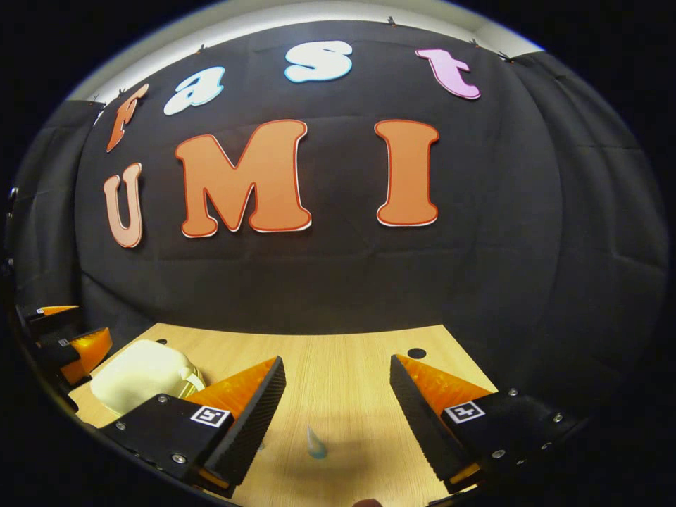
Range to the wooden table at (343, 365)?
0.533 meters

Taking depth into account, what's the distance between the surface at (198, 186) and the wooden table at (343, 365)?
0.659 meters

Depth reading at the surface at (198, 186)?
0.490 meters

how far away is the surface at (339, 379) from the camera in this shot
0.479 meters

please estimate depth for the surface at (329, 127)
0.474 meters

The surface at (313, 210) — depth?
0.542 meters

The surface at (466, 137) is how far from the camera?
0.490 meters

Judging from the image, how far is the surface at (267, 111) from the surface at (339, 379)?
0.779 meters

